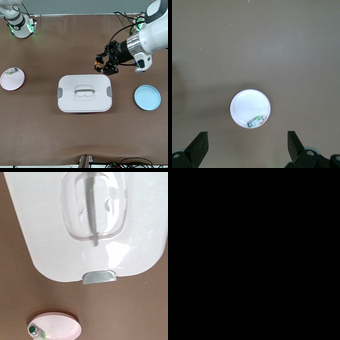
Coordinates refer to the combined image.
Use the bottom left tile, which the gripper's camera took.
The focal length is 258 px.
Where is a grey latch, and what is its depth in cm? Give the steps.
Position in the image: (100, 278)
Endpoints: (82, 278), (114, 275)
Apparent size = √((114 - 82)² + (278 - 275)²) = 32 px
Real size ≈ 6.2 cm
Depth = focal length × real size / apparent size = 258 × 6.2 / 32 = 50.0 cm
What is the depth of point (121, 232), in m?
0.424
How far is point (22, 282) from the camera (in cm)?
72.7
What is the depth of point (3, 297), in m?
0.777
